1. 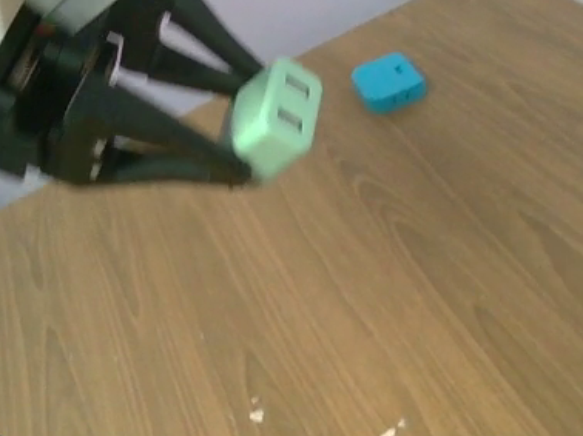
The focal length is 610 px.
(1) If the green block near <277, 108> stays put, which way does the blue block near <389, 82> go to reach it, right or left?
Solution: Left
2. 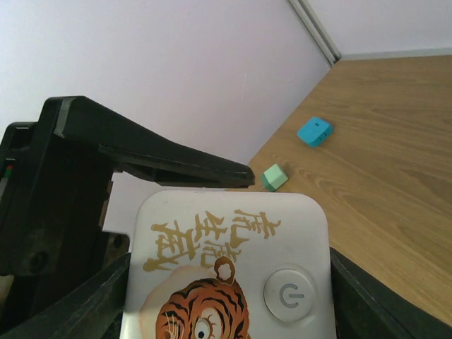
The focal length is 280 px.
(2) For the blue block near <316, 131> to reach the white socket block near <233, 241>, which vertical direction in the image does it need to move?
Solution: Down
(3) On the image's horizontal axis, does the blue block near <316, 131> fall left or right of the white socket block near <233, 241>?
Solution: Right
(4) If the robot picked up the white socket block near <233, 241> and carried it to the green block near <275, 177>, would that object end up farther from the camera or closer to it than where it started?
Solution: Farther
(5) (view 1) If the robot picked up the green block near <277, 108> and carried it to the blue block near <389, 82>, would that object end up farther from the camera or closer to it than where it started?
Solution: Farther
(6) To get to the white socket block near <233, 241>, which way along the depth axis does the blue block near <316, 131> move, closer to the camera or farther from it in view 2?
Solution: Closer
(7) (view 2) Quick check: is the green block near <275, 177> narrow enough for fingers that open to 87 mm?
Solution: Yes
